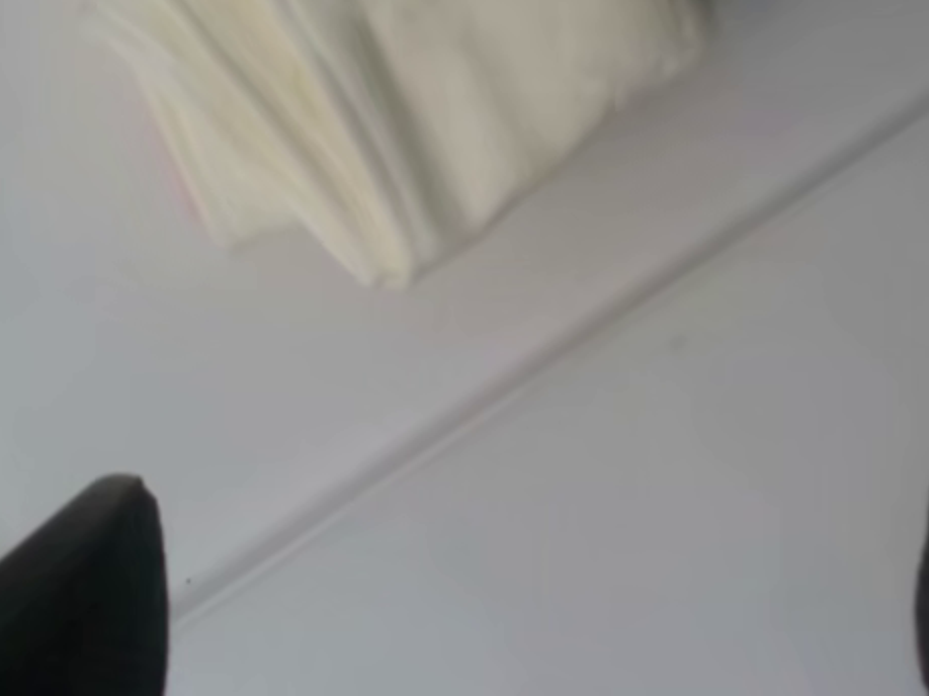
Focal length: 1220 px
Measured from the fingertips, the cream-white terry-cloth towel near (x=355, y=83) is sixteen centimetres away.
